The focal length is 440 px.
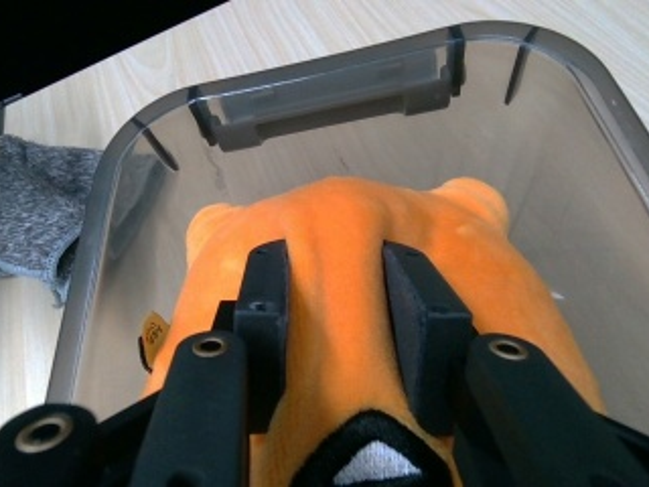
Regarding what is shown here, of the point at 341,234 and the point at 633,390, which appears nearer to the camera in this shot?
the point at 341,234

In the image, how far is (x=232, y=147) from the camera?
6.87 inches

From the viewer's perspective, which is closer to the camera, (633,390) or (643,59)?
(633,390)

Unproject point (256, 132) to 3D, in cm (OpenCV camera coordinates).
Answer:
(-2.7, -4.3, 17.1)

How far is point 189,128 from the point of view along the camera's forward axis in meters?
0.163

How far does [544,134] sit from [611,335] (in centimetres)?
11.3

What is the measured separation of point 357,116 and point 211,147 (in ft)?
0.192

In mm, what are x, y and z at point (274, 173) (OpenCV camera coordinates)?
(-34, -47, 298)

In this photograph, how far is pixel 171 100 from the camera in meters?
0.158

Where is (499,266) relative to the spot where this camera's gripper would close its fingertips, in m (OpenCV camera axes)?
(0.045, -0.001, 0.003)

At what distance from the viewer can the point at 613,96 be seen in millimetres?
128

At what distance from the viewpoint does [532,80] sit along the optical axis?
14.8cm

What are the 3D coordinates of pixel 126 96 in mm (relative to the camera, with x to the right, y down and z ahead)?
(-169, -126, 363)

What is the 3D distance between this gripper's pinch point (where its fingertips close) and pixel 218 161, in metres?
0.089

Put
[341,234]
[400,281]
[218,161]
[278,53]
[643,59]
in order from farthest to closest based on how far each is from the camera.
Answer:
[278,53] → [643,59] → [218,161] → [341,234] → [400,281]

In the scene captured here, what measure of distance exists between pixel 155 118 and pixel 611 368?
22.3cm

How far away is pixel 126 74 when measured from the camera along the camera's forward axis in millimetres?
378

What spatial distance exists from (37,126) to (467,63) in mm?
369

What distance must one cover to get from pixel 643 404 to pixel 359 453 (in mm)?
189

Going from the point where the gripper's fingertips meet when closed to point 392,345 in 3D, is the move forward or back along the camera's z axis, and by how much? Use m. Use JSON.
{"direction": "back", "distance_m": 0.024}

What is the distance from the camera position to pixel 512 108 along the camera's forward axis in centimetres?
16.1

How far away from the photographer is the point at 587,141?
0.134 m

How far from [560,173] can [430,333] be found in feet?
0.353

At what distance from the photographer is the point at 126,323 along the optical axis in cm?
13.2

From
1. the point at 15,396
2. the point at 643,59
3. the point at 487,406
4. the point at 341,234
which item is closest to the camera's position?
the point at 487,406

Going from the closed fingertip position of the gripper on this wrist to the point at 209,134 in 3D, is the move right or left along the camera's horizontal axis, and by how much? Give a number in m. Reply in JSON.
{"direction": "left", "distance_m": 0.044}

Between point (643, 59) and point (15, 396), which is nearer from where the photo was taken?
point (15, 396)
